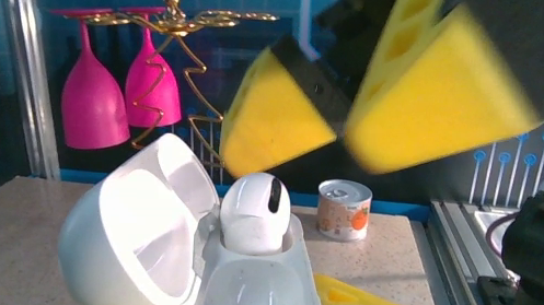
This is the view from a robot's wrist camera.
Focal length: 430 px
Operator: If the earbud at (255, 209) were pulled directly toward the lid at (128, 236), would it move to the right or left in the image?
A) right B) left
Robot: B
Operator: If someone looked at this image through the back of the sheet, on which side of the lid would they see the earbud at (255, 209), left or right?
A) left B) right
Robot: A
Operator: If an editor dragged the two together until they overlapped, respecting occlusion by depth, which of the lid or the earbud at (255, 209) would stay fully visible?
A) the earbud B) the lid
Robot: B
